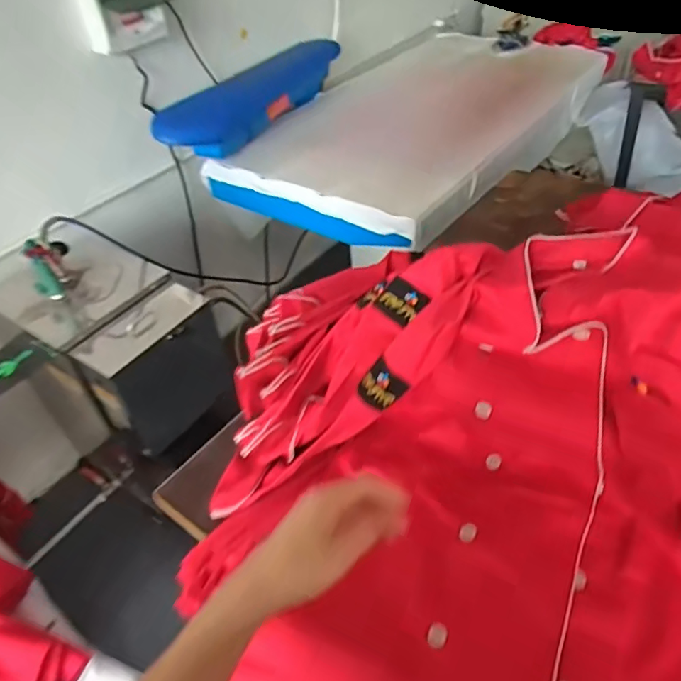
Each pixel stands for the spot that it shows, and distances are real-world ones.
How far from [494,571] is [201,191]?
5.140ft

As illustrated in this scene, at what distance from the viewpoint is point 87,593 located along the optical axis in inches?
60.67

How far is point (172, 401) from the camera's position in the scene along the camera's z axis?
4.428 feet

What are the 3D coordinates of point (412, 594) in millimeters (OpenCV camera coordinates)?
(74, 262, 546)

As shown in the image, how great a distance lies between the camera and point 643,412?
54.0 cm

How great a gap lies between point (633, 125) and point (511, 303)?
6.076ft

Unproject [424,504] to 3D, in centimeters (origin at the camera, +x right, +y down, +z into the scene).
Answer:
(10.1, 19.6, 63.5)

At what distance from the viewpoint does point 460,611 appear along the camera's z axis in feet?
1.765

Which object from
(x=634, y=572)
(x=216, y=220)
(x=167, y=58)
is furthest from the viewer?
(x=216, y=220)

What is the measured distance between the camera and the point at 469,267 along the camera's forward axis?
646 millimetres

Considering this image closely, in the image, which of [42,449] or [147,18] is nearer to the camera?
[147,18]

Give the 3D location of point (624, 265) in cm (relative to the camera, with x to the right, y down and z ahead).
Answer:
(32.0, -8.4, 59.7)

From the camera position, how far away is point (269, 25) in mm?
1789

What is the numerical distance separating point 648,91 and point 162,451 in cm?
202.7

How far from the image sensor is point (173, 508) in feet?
2.612

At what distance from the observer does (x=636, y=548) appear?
57.3 centimetres

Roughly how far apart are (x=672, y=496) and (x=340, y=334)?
38.6 cm

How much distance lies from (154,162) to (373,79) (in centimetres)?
85.9

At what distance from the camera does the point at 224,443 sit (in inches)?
33.05

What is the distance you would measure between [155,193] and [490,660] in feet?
5.248

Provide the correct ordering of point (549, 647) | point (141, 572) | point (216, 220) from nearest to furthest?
point (549, 647)
point (141, 572)
point (216, 220)

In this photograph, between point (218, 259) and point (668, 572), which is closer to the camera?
point (668, 572)

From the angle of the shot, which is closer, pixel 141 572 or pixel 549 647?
pixel 549 647
